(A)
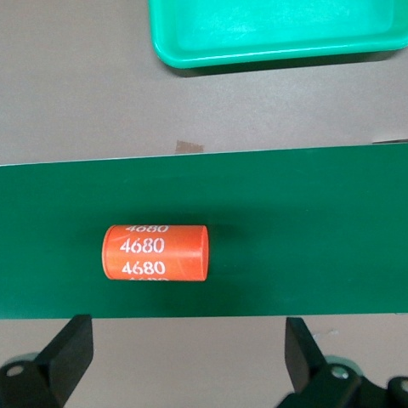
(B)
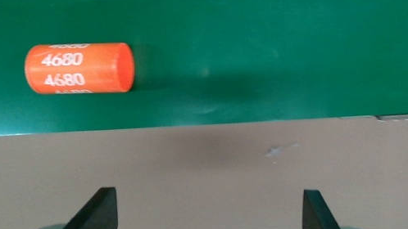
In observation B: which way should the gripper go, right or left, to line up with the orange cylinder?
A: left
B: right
A

